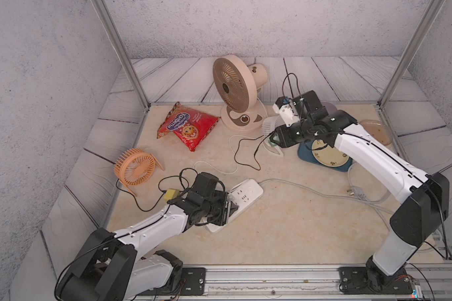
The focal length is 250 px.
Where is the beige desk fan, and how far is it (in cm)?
(238, 83), 92.6 cm
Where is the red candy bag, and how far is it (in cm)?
(192, 126), 106.3 cm
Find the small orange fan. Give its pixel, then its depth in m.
(134, 167), 0.895 m
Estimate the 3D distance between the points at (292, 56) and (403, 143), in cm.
63.1
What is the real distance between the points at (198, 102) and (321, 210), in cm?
76.0
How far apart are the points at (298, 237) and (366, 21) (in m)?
0.833
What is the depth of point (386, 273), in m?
0.621
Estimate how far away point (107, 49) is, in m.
0.969
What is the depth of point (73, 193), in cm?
76.4
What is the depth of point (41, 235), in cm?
65.3
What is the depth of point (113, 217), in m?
0.883
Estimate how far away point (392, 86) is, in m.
1.163
